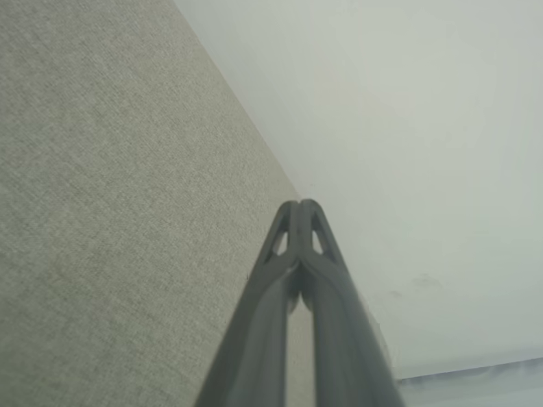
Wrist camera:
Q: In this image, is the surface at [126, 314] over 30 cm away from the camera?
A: No
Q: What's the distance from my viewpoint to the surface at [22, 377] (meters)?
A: 0.117 m
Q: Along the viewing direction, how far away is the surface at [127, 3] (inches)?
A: 8.6 in
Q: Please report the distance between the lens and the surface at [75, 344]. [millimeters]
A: 133 mm
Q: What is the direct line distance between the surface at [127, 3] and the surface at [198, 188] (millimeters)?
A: 128 mm
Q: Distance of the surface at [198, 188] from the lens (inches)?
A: 8.7 in
